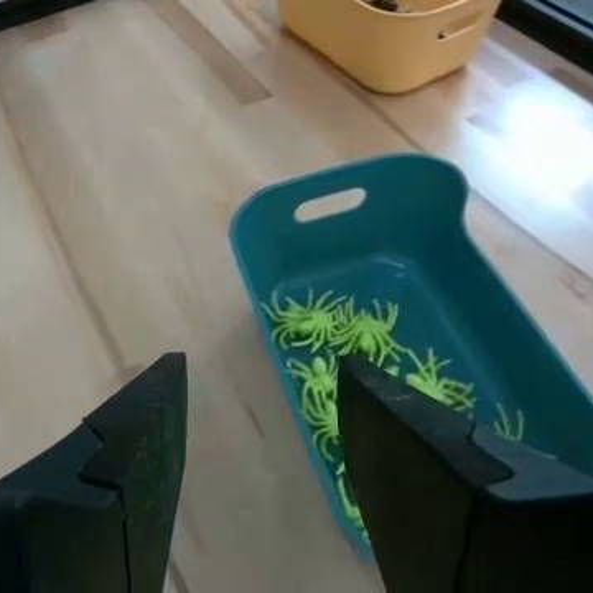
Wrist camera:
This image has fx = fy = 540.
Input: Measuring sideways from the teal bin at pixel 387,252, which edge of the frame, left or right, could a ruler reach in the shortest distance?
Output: right
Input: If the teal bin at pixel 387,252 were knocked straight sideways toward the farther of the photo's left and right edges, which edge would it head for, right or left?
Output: left
